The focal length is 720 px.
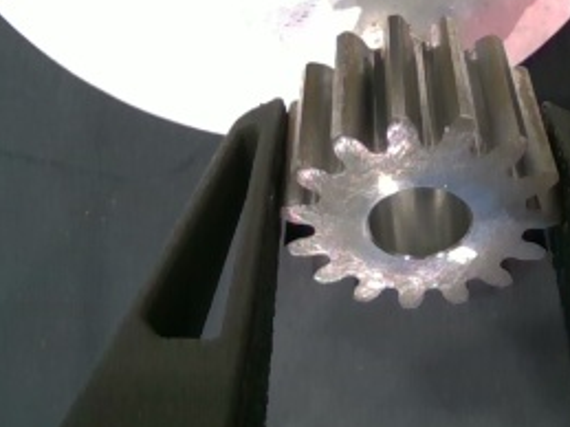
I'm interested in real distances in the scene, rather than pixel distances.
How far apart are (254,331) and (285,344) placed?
131 millimetres

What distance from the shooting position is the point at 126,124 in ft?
0.543

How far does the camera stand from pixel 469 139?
0.315 feet

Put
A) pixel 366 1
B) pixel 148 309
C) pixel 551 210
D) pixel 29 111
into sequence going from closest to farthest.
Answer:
pixel 148 309, pixel 551 210, pixel 366 1, pixel 29 111

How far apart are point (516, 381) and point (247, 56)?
0.137 meters

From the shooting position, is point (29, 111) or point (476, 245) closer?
point (476, 245)

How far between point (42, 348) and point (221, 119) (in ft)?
0.325

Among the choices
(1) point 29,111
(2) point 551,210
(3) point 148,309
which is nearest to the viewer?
(3) point 148,309

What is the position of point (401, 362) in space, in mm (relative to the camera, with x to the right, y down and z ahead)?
(35, 44, 215)

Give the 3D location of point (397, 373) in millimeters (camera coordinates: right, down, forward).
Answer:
(34, 48, 218)

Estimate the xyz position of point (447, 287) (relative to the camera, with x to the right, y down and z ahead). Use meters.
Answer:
(0.028, 0.012, 0.122)

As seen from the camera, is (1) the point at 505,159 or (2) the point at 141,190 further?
(2) the point at 141,190

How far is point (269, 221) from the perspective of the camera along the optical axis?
0.321 feet

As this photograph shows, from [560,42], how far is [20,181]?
129 millimetres

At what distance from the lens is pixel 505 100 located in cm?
10.2

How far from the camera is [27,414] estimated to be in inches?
9.16

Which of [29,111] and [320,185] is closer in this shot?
[320,185]

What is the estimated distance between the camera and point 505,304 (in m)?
0.199

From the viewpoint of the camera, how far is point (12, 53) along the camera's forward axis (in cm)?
15.5

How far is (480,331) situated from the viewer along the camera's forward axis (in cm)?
20.6

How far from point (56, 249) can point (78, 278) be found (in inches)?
0.42

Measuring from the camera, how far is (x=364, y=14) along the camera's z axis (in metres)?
0.139

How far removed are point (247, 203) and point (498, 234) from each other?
0.134 feet
